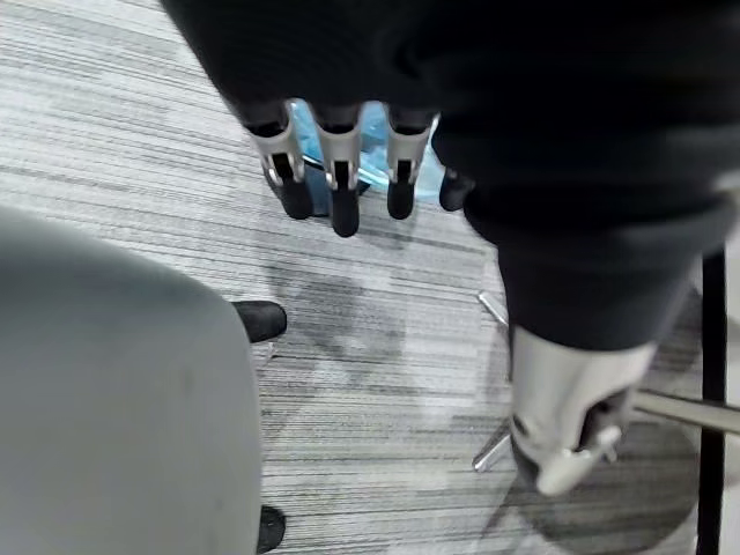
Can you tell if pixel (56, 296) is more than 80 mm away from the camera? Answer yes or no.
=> Yes
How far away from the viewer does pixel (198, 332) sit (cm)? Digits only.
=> 15.4
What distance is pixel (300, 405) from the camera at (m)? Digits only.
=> 0.544
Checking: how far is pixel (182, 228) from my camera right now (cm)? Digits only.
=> 50.7
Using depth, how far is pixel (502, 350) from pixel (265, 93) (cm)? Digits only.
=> 66.5
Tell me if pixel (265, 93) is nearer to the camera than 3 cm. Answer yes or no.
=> No
